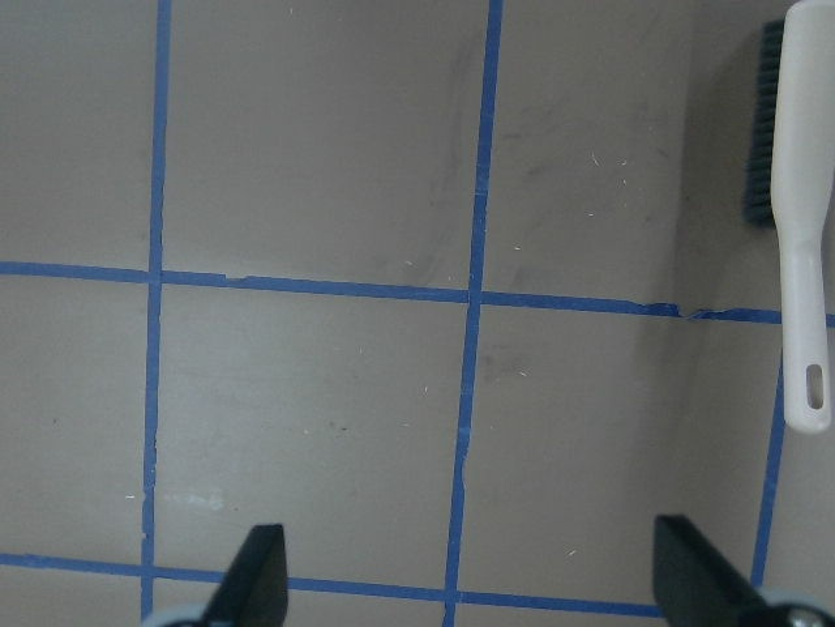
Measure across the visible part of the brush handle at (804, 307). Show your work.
Real size ≈ 12.3 cm
Edge pixels: (802, 239), (808, 433)
Size in the image = √((808 - 802)² + (433 - 239)²) = 194 px
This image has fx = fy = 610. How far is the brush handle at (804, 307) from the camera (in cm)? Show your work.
Distance = focal length × real size / size in the image = 610 × 12.3 / 194 = 38.7 cm
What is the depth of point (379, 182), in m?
0.449
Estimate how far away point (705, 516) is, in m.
0.468
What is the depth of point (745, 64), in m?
0.431
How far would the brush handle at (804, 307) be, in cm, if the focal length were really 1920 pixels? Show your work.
Distance = focal length × real size / size in the image = 1920 × 12.3 / 194 = 121.7 cm
